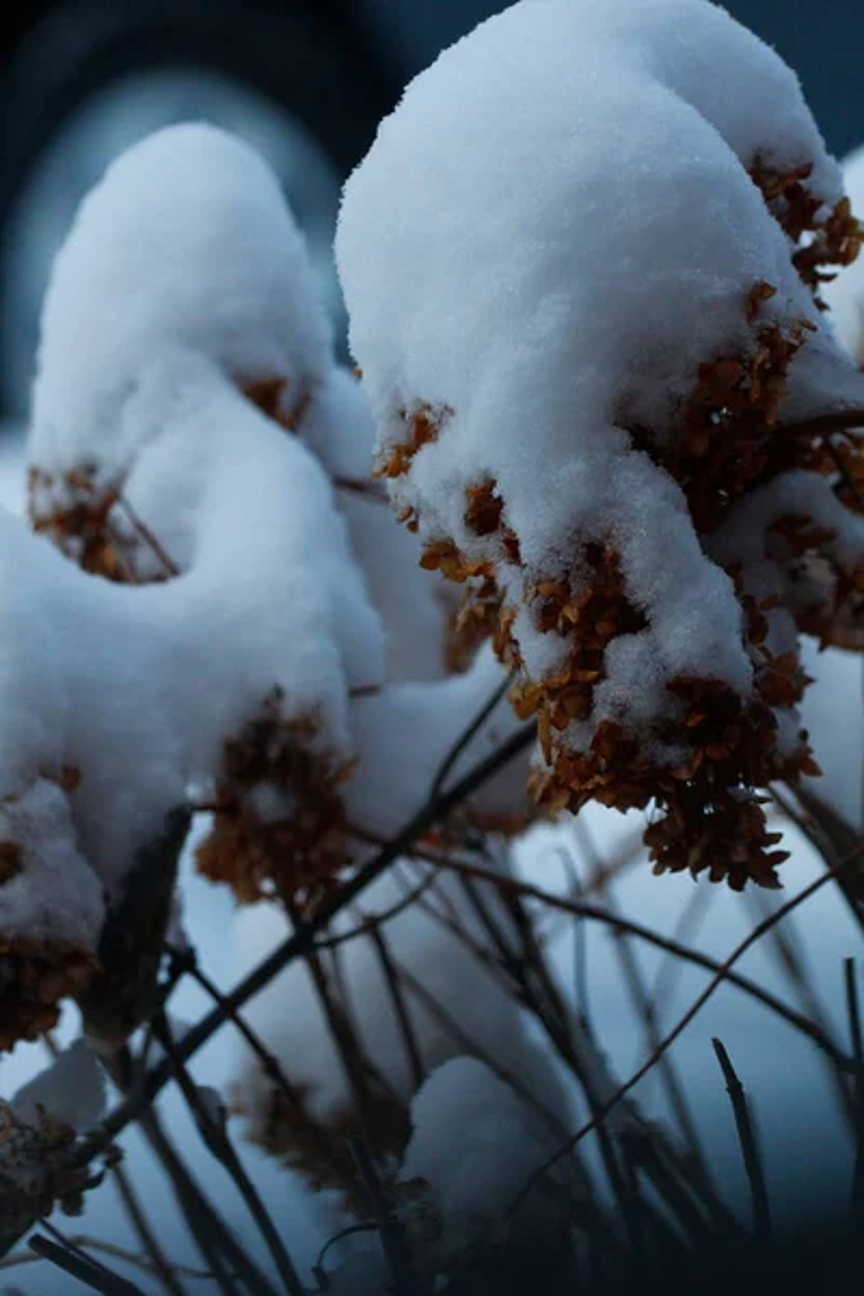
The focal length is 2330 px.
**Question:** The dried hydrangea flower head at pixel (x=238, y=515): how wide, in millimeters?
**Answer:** 119 millimeters.

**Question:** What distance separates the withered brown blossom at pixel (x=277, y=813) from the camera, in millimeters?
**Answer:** 801 millimeters.

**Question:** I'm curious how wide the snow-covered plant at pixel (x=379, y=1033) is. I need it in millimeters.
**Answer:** 144 millimeters.

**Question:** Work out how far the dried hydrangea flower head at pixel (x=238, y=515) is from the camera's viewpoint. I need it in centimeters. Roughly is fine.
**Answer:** 88 centimeters.

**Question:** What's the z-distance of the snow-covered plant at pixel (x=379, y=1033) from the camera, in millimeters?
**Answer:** 931 millimeters.

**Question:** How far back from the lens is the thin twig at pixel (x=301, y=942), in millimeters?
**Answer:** 811 millimeters.

